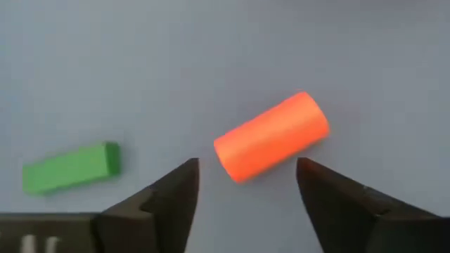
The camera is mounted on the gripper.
Prompt: In a left-right mirrored copy of this photo, which side shows the green bar seen at [69, 167], left or right?
Response: right

Prompt: If the red-orange cylinder block seen at [271, 137] and the green bar seen at [69, 167] traded places in a tray, with the red-orange cylinder block seen at [271, 137] moving to where the green bar seen at [69, 167] is, which way in the image would the red-orange cylinder block seen at [271, 137] move, left or right?
Response: left

